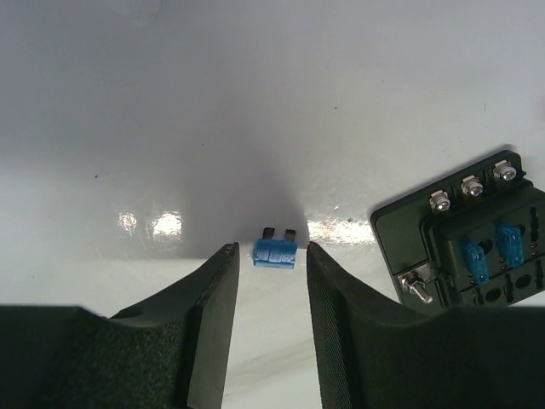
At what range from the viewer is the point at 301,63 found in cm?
12.3

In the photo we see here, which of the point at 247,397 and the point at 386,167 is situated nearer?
the point at 386,167

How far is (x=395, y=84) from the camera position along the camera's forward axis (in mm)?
131

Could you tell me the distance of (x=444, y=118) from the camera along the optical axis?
0.455 feet

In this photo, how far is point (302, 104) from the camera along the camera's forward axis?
0.129m

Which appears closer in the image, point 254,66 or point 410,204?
point 254,66

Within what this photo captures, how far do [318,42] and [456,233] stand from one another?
96 millimetres

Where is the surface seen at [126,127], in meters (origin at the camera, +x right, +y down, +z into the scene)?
(-0.055, -0.029, 0.124)

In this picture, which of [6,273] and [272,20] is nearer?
[272,20]

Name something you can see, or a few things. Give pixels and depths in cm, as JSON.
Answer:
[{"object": "blue fuse", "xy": [274, 252], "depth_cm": 14.7}]

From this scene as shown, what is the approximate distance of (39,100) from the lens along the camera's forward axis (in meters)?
0.117

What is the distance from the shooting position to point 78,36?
0.111m

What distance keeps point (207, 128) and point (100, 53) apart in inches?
1.71

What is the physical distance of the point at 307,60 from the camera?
123 millimetres

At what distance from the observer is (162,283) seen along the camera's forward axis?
0.155 metres

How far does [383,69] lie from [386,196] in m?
0.054

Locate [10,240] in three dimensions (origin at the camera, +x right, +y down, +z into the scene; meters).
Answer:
(-0.109, 0.014, 0.138)

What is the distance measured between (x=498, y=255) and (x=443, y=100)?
7.2 cm
